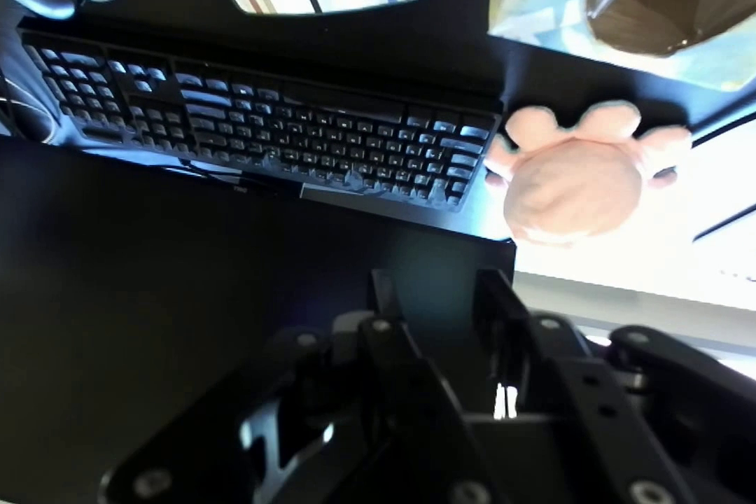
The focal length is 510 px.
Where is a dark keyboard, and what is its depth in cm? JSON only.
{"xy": [363, 141], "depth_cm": 45.2}
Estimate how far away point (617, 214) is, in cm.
40.2
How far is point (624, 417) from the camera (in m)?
0.087
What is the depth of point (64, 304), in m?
0.438
